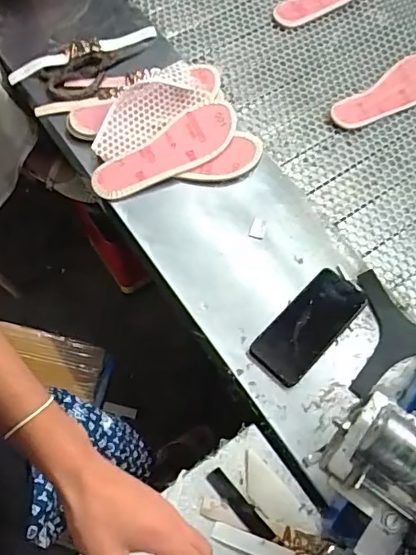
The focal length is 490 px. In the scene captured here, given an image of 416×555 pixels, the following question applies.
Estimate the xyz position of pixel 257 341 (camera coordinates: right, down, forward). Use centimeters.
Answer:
(6.5, 8.5, 65.0)

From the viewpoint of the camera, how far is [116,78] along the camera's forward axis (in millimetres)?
814

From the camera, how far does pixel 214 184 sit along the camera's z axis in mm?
750

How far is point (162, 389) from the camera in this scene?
4.349ft

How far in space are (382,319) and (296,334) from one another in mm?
124

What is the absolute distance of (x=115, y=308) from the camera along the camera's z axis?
1431mm

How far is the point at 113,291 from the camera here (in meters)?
1.430

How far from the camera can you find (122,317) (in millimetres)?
1425

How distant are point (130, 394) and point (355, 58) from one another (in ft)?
3.180

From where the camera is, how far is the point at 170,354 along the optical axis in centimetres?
134.4

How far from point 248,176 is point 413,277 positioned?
0.943ft

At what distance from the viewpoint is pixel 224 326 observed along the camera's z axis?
66.0cm

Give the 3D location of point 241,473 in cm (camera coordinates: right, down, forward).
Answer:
(4.2, 24.1, 58.8)

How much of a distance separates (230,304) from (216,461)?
0.207 metres

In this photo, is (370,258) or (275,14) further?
(275,14)

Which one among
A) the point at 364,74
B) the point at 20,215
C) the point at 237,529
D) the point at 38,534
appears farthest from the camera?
the point at 20,215

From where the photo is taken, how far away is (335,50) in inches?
34.63

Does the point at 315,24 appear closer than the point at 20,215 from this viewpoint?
Yes

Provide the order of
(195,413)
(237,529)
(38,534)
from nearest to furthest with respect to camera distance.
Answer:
(38,534), (237,529), (195,413)

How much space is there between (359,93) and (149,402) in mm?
911

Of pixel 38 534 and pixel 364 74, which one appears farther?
pixel 364 74

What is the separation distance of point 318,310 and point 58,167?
743 mm

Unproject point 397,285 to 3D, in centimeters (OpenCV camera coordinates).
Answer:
(27.9, 1.3, 72.3)
